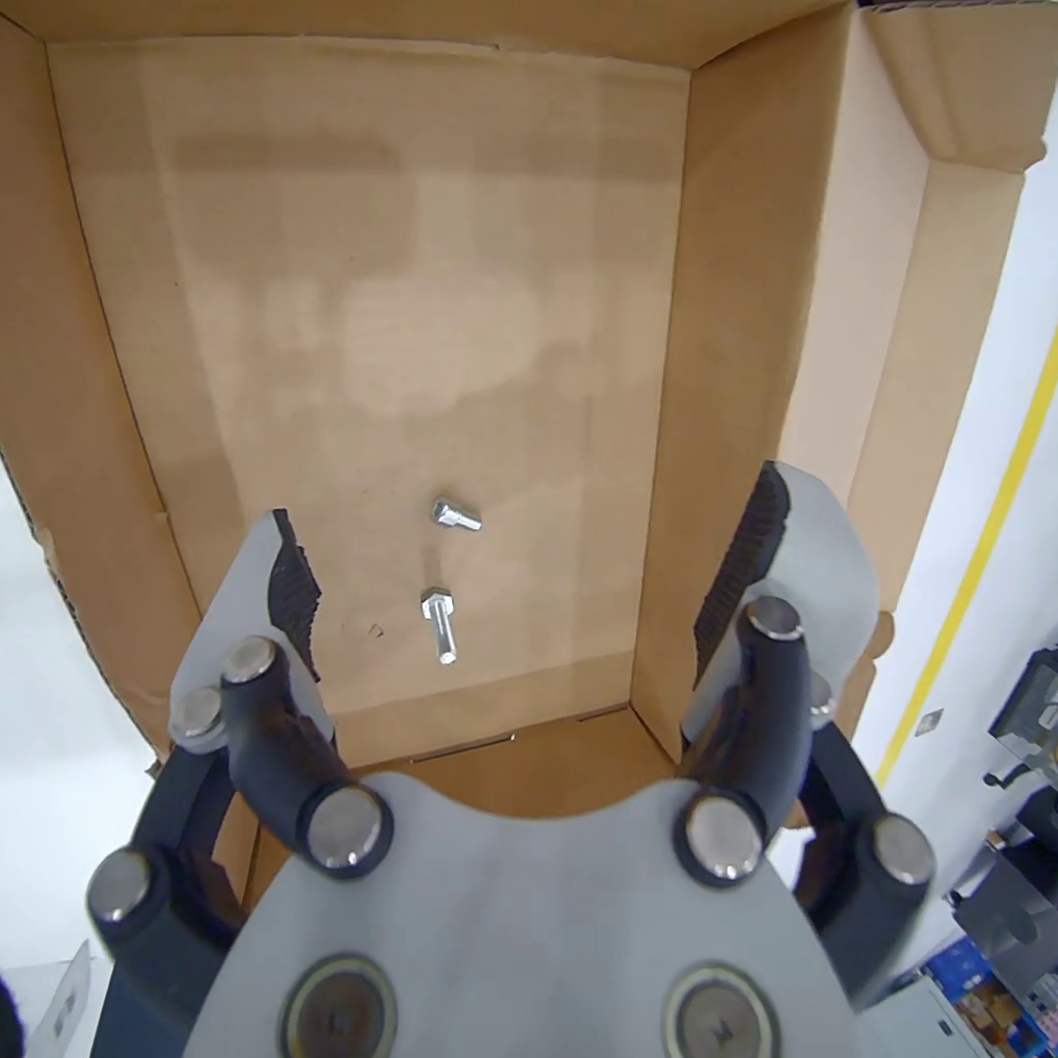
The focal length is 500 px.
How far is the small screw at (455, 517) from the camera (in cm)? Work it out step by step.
True size: about 2.1 cm
Edges: (434, 507), (478, 529)
Size in the image = sqrt((478 - 434)^2 + (529 - 507)^2) = 49 px
Depth = focal length * true size / size in the image = 500 * 2.1 / 49 = 21.4 cm
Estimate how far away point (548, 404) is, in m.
0.209
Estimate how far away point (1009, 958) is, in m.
2.635
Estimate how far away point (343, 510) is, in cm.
20.2
